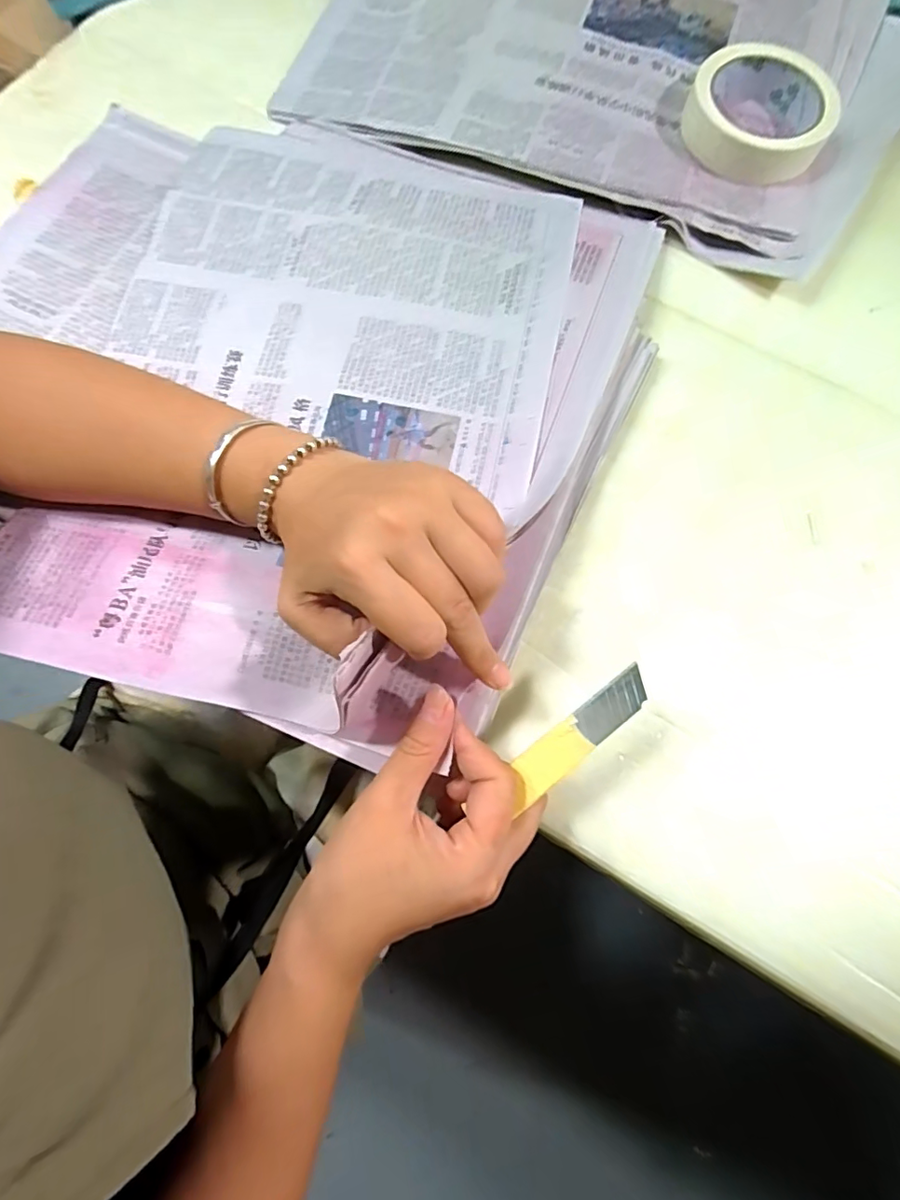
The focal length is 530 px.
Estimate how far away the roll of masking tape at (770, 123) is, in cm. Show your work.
Opposite edges: (681, 113), (840, 113)
True size ≈ 11.1 cm
Size in the image = 840 − 681 = 159 px
Depth = focal length × true size ÷ size in the image = 530 × 11.1 ÷ 159 = 37.0 cm
